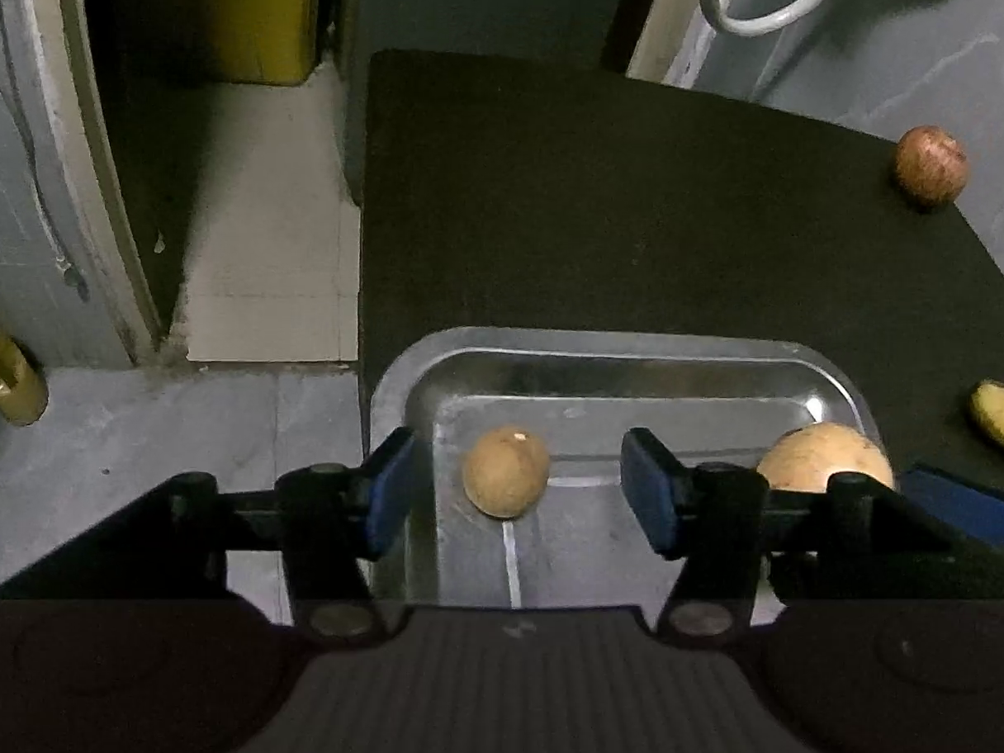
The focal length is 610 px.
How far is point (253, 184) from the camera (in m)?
1.276
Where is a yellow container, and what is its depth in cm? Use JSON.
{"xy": [243, 19], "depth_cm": 133.0}
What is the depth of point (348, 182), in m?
1.288
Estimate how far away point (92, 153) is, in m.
0.633
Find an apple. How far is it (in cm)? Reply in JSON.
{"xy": [930, 163], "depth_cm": 37.7}
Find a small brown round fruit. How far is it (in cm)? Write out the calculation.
Position in the image: (505, 471)
Edge pixels: (505, 425), (505, 520)
Span in the image = 520 − 425 = 95 px
Physical span ≈ 3.0 cm
Distance = focal length × physical span ÷ span in the image = 610 × 3.0 ÷ 95 = 19.3 cm
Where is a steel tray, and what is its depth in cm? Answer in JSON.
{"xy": [623, 357], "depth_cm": 22.8}
